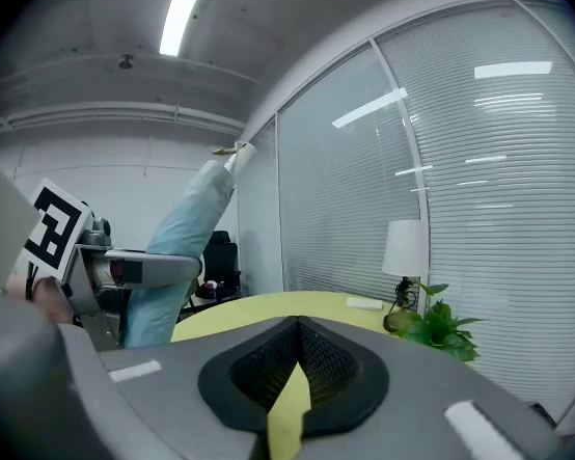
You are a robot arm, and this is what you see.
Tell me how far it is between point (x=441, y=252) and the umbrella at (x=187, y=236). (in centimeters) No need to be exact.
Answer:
84
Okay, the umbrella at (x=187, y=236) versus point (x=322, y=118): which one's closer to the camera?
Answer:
umbrella at (x=187, y=236)
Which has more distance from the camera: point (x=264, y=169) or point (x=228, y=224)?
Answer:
point (x=228, y=224)
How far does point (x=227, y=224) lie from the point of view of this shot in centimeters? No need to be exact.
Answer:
230
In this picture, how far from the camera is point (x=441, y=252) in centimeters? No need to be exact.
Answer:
49
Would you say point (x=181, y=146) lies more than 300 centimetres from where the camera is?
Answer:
No
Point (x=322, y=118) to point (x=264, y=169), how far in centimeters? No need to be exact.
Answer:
84
